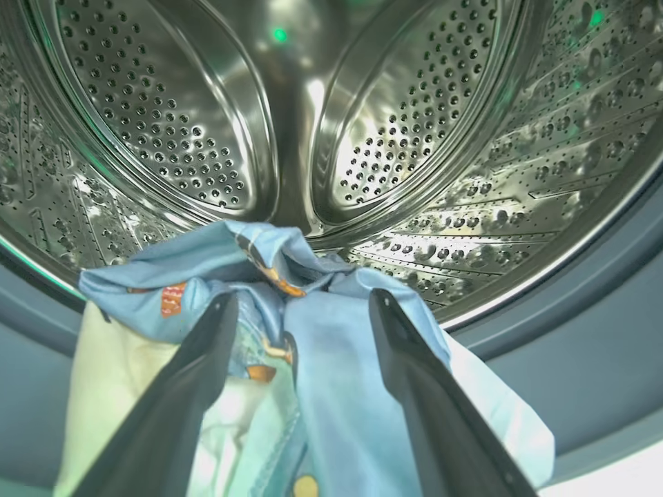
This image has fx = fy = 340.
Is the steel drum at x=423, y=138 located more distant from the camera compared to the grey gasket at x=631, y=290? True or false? true
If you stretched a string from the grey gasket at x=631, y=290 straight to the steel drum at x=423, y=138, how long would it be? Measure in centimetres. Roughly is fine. The Euclidean distance from the grey gasket at x=631, y=290 to the steel drum at x=423, y=138 measures 30 centimetres.
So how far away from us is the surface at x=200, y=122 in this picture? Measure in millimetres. The range from the camera to the surface at x=200, y=122 is 354 millimetres.
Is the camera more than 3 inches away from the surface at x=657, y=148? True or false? true
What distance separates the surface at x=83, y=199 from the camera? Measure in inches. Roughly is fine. The distance from the camera to the surface at x=83, y=199 is 12 inches.
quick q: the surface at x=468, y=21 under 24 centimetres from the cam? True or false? false
